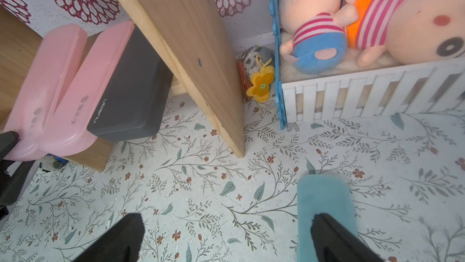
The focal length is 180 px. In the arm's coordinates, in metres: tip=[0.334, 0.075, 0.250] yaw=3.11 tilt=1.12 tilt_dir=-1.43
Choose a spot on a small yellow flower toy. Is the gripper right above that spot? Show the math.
Small yellow flower toy: pixel (261, 85)
Spot straight below the gripper: (280, 249)
Offset right in the picture ≈ 0.010 m, after correcting for the viewing angle (in raw pixels, the point is left of the landing spot)
Offset up in the picture ≈ 0.274 m
Picture right, in the arm's axes = (cos(yaw), sin(yaw)) = (cos(3.11), sin(3.11)) = (-1.000, 0.032)
Picture up, in the arm's axes = (-sin(yaw), cos(yaw)) = (-0.032, -1.000)
Move = offset right · picture right + offset up · picture up = 0.010 · (-1.000, 0.032) + 0.274 · (-0.032, -1.000) = (-0.019, -0.274) m
New position = tip + move = (0.334, 0.075) + (-0.019, -0.274) = (0.315, -0.199) m
Length of the move = √((-0.019)² + (-0.274)²) = 0.275 m
Lined up (within 0.02 m)? 0.275 ≥ 0.02, so no
